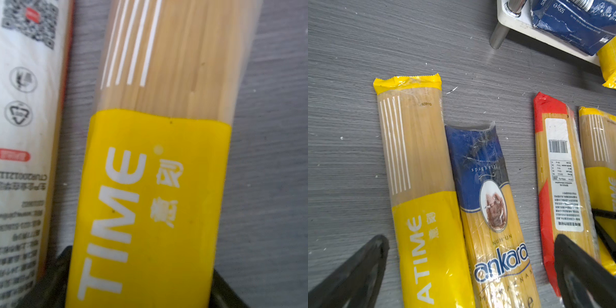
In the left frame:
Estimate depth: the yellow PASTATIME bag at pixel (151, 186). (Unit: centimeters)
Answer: About 6.3 cm.
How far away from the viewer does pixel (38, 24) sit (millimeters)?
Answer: About 71 mm.
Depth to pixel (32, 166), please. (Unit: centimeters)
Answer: About 6.9 cm.
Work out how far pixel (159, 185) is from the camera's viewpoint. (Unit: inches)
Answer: About 2.5 in.
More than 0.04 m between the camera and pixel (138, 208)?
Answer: Yes.
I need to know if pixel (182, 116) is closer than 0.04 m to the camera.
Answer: No.
